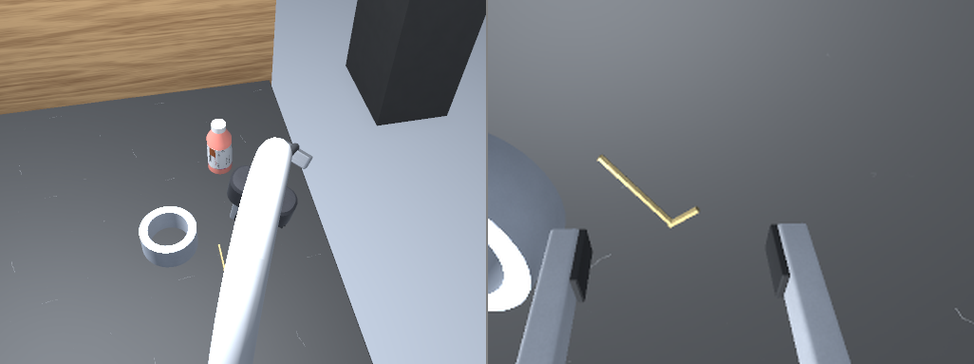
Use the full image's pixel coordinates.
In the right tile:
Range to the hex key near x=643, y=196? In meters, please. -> About 0.220 meters.
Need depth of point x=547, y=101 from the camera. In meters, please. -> About 0.190 meters.
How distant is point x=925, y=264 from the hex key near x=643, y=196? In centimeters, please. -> About 15.8 centimeters.
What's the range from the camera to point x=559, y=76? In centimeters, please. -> About 18.1 centimeters.
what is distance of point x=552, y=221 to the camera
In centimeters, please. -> About 22.2 centimeters.
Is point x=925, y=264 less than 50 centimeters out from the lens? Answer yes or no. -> Yes.
